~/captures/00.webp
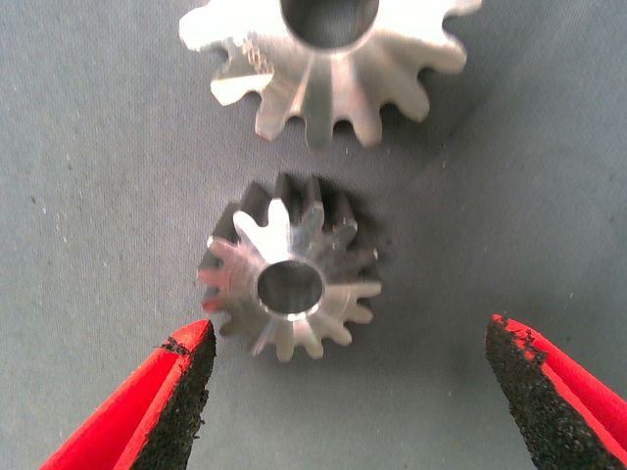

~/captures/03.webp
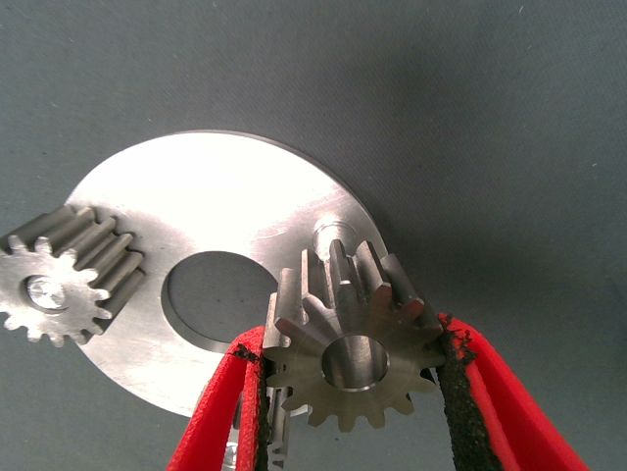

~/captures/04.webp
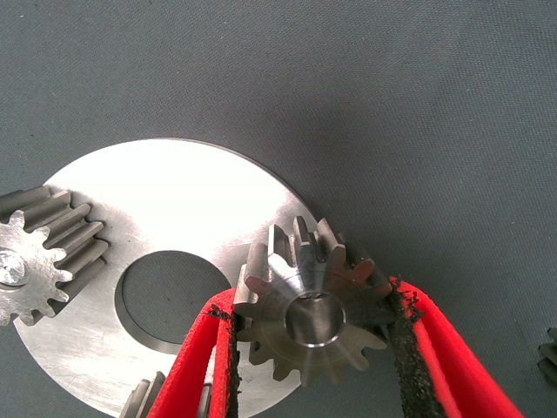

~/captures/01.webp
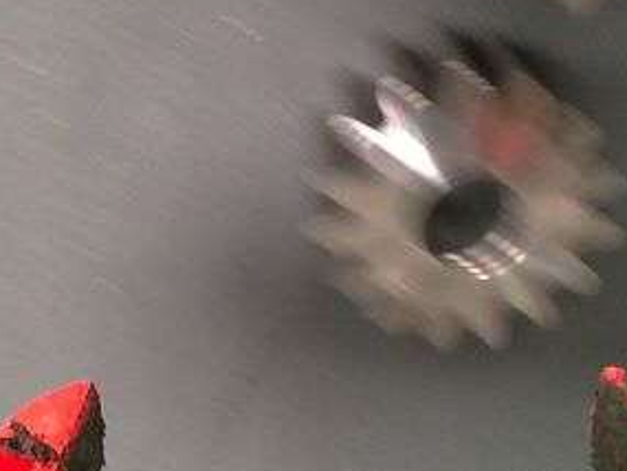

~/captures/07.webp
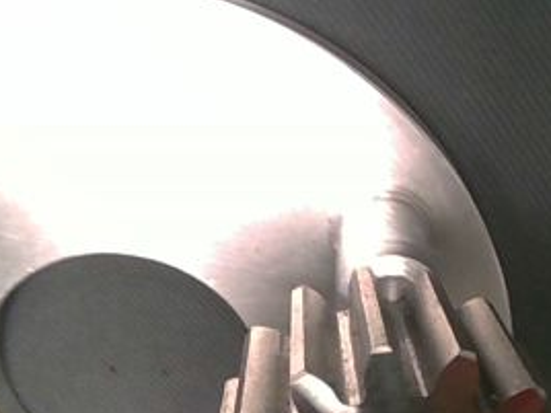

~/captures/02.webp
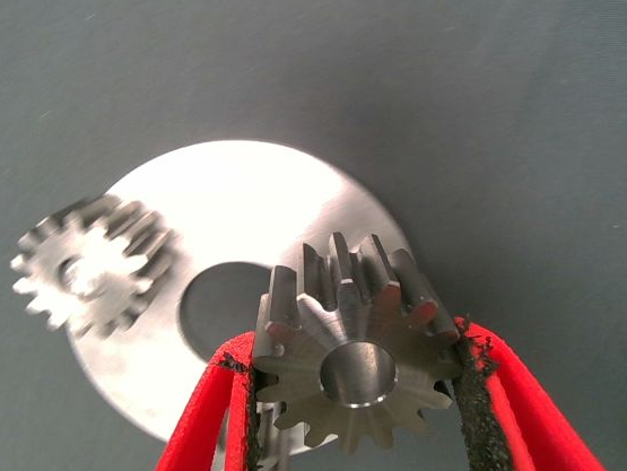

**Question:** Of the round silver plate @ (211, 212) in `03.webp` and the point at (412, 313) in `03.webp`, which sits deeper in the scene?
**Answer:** The round silver plate @ (211, 212) in `03.webp`.

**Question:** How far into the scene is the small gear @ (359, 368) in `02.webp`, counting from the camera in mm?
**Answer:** About 89 millimeters.

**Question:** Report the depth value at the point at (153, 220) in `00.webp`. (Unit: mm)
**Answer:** Approximately 102 millimeters.

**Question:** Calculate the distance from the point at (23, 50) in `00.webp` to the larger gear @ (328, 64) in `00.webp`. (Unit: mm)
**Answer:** roughly 73 millimeters

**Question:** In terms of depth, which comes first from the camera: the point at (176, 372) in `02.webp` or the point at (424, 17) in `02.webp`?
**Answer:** The point at (424, 17) in `02.webp` is the nearer one.

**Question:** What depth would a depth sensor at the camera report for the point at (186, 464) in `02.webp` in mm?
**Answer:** Somewhere near 67 millimeters.

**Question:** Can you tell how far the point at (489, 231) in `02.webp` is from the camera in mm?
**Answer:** It's roughly 165 millimeters from the lens.

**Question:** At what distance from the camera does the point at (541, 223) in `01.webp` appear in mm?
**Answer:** About 114 millimeters.

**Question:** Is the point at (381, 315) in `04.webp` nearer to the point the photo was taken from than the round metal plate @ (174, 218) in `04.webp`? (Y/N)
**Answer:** Y

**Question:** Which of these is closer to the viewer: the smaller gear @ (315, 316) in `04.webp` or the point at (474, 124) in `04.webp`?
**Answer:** The smaller gear @ (315, 316) in `04.webp`, it seems.

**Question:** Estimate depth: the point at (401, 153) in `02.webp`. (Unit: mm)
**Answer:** The point at (401, 153) in `02.webp` sits about 155 millimeters away.

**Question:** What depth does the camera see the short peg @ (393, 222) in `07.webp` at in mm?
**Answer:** Close to 114 millimeters.

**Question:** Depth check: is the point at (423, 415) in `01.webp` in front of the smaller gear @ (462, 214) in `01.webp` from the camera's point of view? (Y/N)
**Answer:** N

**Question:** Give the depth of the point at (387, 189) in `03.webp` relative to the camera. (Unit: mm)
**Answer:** The depth is 136 millimeters.

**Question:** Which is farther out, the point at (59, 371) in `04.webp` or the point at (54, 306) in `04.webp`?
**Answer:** I think the point at (59, 371) in `04.webp`.

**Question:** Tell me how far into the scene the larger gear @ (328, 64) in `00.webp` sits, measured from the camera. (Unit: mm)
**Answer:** 61 millimeters from the camera.

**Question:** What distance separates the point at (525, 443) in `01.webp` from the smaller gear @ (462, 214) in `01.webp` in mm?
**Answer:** Estimated: 61 millimeters.

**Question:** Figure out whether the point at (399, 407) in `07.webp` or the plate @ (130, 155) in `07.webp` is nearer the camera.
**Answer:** The point at (399, 407) in `07.webp` is nearer.

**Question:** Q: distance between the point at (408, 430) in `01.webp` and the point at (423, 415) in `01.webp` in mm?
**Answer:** Around 5 millimeters.

